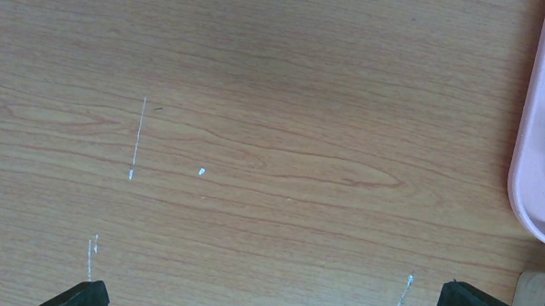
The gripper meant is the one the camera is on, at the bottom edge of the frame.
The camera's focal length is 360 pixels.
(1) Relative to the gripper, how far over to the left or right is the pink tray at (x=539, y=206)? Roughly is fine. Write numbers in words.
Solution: right fourteen centimetres
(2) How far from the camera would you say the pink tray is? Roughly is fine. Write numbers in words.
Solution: nineteen centimetres
